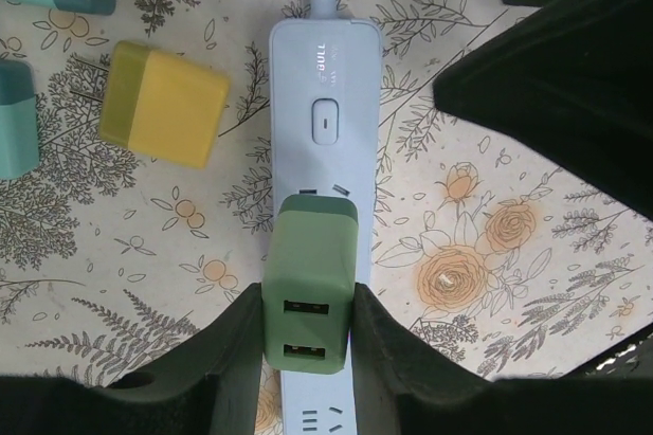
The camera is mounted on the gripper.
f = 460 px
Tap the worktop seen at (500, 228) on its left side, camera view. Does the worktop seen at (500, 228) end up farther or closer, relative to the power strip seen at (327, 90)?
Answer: Farther.
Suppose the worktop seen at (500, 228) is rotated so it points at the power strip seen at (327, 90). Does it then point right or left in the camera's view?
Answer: Left.
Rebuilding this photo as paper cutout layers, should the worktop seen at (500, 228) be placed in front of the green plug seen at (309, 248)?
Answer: No.
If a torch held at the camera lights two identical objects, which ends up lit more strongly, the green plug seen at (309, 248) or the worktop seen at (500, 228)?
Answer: The green plug.
